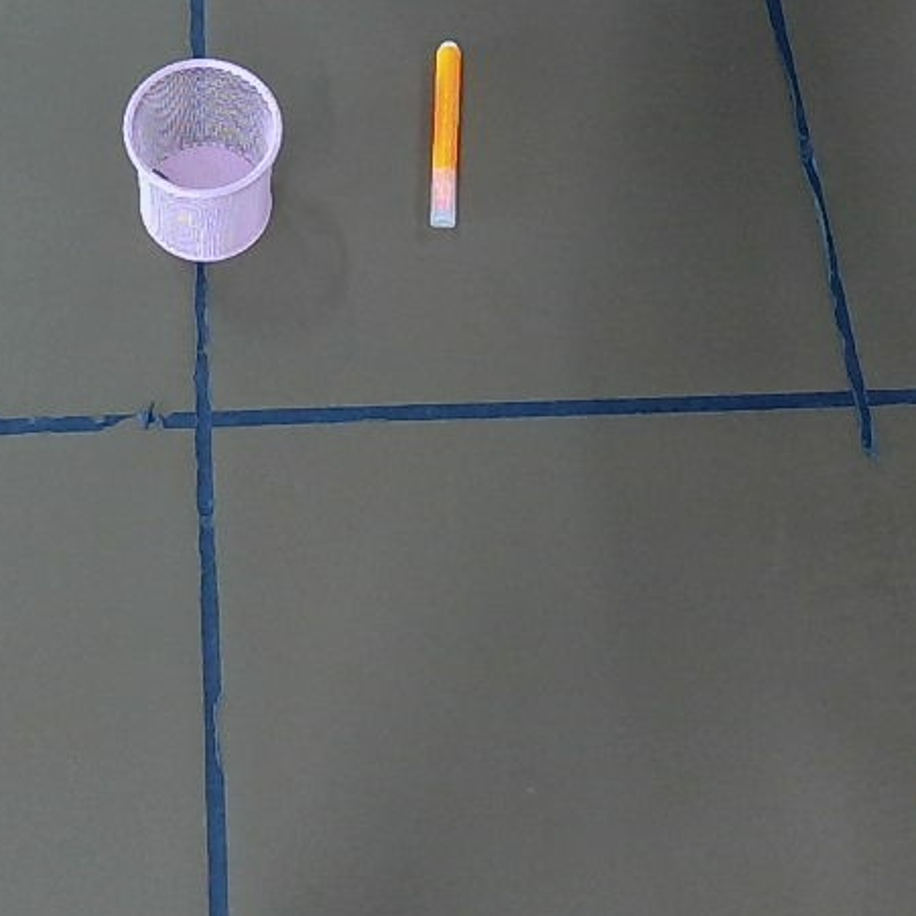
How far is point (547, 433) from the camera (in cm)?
84.0
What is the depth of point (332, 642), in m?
0.782
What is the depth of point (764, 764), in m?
0.769
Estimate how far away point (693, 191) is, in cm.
91.3
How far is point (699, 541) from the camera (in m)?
0.817
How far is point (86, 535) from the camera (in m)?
0.805
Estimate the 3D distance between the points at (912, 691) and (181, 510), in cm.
42.4
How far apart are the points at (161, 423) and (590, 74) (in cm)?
37.2
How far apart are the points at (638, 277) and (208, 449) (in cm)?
29.3
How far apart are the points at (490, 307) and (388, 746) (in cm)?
26.9
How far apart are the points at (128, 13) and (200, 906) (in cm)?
55.1
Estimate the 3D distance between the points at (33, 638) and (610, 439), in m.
0.355
